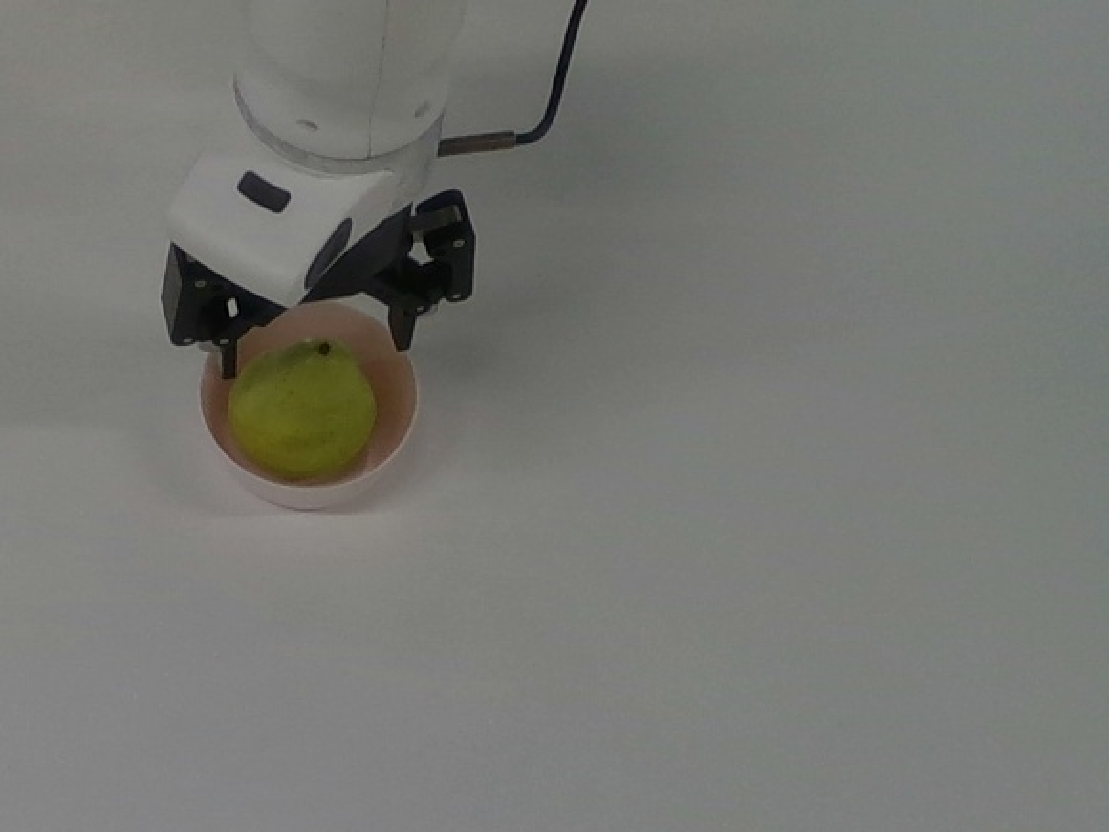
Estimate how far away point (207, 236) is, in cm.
68.0
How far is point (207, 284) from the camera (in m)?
0.79
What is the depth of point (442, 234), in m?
0.81
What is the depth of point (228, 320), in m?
0.82
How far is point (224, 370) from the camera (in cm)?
86.3
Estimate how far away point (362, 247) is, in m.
0.75
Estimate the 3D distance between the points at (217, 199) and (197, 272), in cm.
10.0
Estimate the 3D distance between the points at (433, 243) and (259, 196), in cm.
15.4
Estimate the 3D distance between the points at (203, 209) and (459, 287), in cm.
19.9
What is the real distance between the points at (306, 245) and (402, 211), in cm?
8.2
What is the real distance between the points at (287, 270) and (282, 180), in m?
0.04
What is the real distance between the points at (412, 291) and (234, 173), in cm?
17.4
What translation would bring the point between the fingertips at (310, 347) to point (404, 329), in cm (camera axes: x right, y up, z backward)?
4.8, 0.7, 1.6
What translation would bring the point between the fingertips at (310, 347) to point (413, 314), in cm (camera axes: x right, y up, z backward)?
5.3, 1.3, 2.7
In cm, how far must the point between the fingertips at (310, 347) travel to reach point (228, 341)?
6.3
